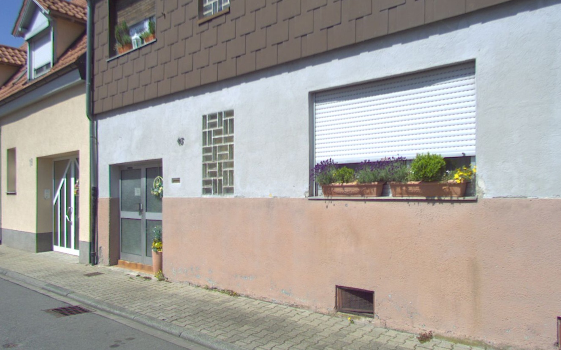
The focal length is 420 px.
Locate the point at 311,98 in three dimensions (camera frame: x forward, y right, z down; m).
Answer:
(5.39, 0.40, -0.94)

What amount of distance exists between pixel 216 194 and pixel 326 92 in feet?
7.78

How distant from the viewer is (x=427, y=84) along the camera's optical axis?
4.47 metres

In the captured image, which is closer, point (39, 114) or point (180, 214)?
point (180, 214)

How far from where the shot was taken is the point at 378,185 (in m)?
4.63

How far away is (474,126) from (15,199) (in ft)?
40.6

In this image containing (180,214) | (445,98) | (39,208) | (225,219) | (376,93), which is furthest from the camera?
(39,208)

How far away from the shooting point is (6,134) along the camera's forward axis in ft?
41.5

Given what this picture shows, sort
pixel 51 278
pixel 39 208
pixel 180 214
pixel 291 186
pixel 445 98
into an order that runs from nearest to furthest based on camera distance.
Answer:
pixel 445 98 < pixel 291 186 < pixel 180 214 < pixel 51 278 < pixel 39 208

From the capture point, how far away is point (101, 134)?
8.85 m

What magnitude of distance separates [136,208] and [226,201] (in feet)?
8.96

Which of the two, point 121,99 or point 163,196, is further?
point 121,99

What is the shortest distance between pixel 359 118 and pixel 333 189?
0.87m

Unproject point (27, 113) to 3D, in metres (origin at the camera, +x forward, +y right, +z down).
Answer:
(11.49, -6.88, -1.63)

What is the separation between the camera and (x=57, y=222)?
11.5 metres

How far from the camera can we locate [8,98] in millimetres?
11734

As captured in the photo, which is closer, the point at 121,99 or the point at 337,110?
the point at 337,110

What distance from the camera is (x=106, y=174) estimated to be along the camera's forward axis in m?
8.72

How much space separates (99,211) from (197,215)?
10.8ft

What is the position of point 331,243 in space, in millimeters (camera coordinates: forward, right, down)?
(5000, 614, 792)

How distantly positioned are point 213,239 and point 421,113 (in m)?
3.53

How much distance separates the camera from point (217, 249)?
20.6 feet

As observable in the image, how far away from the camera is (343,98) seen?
5.11 metres
